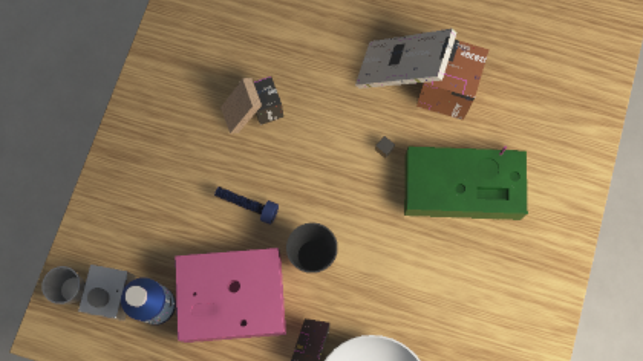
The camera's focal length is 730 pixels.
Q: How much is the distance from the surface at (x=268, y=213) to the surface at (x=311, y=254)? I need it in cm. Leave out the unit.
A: 10
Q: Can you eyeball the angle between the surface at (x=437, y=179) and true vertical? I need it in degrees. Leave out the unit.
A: 90
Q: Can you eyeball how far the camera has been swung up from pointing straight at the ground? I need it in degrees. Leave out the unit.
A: 16
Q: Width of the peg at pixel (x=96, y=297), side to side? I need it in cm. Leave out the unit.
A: 3
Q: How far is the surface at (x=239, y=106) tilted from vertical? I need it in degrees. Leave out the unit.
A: 31
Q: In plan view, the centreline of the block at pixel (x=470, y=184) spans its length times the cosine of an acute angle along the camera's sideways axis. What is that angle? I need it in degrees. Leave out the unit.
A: 2
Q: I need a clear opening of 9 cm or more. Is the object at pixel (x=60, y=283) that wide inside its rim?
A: No.
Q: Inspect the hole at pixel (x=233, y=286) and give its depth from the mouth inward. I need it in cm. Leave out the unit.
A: 2
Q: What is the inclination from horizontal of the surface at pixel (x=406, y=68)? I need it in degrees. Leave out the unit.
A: 44
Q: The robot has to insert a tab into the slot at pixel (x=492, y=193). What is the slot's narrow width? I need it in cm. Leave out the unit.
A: 2
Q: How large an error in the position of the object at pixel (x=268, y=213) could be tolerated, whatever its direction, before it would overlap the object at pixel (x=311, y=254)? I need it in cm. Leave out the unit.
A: 6
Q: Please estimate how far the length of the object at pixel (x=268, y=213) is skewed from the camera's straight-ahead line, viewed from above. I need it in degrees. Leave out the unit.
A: 65
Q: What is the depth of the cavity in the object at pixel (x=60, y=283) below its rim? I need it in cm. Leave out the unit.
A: 6
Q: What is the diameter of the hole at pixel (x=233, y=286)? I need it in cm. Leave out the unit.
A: 2
